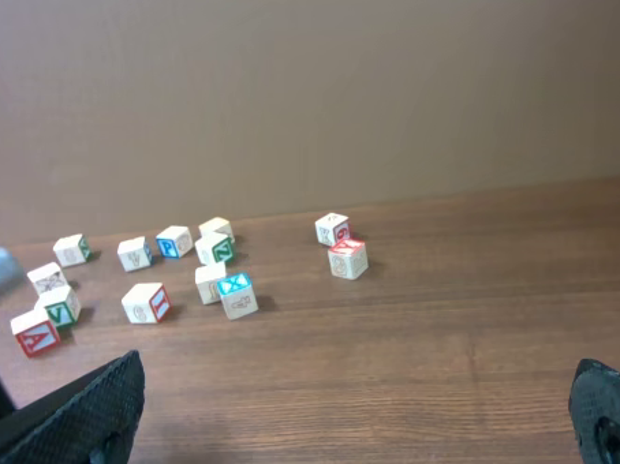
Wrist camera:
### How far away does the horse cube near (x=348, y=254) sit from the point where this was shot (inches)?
Approx. 18.0 in.

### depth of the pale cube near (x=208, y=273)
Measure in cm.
Approx. 46.1 cm.

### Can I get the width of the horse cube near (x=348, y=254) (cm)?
Approx. 4.1 cm.

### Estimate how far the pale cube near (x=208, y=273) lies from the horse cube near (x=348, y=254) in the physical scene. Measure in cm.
Approx. 14.8 cm.

